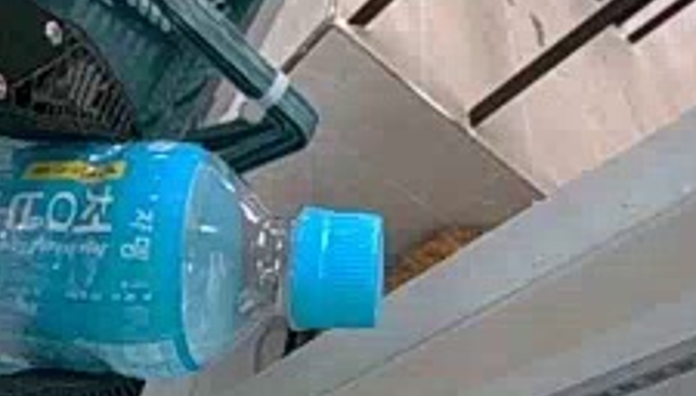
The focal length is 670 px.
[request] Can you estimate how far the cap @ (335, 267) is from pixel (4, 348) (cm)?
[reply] 8.9 cm
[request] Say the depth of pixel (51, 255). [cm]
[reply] 16.8 cm
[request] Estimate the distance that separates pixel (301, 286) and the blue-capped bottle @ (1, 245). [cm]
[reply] 7.8 cm
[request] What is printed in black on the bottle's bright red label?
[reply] The label is blue, with white print.
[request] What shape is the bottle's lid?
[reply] The lid is a short cylinder with ridged sides.
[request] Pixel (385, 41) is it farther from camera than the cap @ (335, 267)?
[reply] yep
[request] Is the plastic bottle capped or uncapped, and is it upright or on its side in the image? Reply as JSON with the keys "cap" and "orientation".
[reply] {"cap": "capped", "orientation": "on its side"}
